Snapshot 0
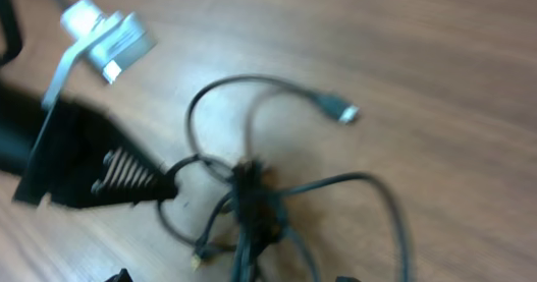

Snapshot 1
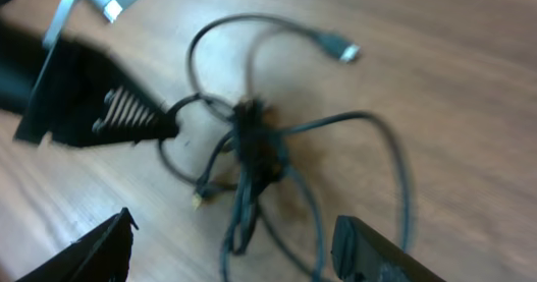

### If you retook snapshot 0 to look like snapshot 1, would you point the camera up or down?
down

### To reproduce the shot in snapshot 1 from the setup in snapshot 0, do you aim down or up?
down

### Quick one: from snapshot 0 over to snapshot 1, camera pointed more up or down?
down

